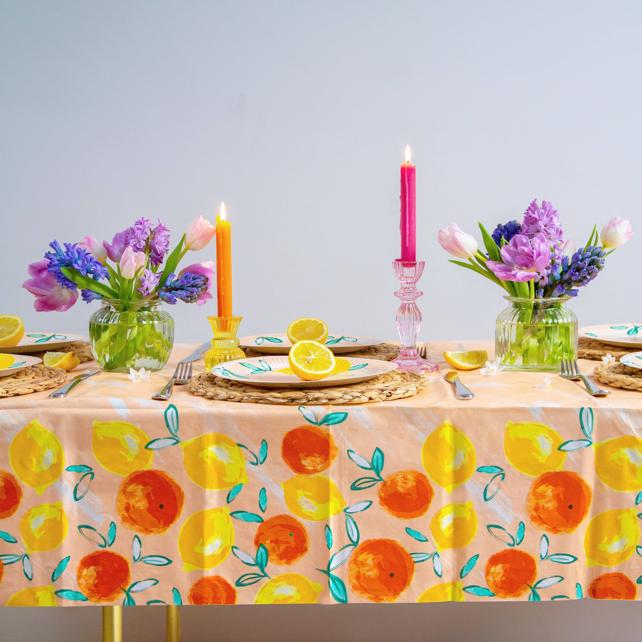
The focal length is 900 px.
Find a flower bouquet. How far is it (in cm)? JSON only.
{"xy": [535, 281], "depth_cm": 133.6}
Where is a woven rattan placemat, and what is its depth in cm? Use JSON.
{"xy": [311, 395], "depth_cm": 115.9}
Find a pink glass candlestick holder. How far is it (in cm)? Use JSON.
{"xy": [410, 317], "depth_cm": 138.3}
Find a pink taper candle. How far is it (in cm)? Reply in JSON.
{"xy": [408, 209], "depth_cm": 133.0}
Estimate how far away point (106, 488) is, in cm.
114.3
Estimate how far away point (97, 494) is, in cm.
114.3
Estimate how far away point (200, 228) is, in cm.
135.6
